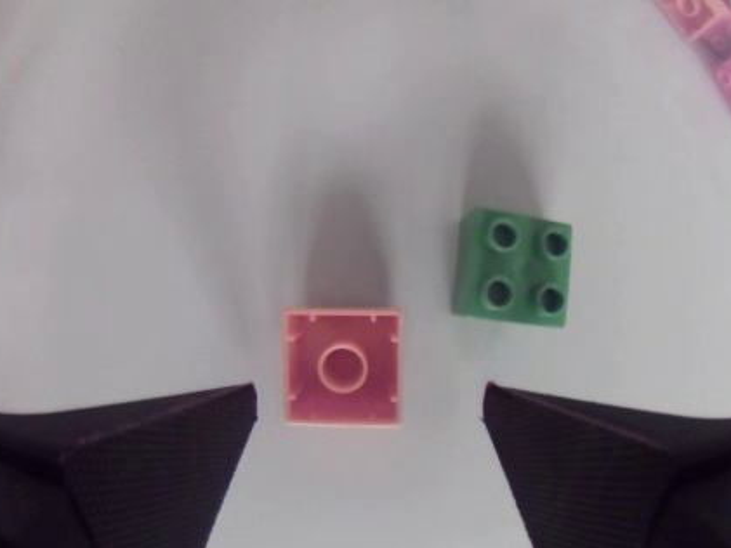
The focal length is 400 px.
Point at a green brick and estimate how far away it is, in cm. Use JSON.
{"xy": [514, 266], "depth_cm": 10.6}
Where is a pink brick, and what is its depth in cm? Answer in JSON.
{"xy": [341, 366], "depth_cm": 10.6}
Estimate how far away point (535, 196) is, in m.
0.126
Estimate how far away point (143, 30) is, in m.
0.126
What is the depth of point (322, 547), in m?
0.121
